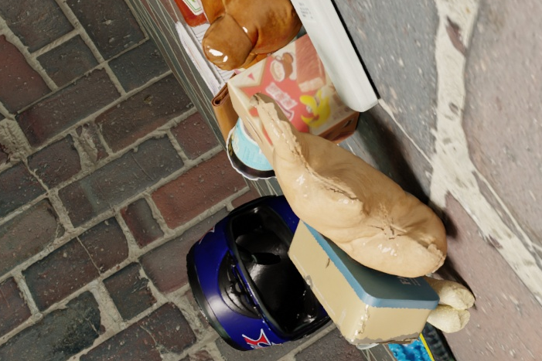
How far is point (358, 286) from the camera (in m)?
0.667
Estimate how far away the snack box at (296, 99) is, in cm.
70.1
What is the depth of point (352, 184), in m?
0.574
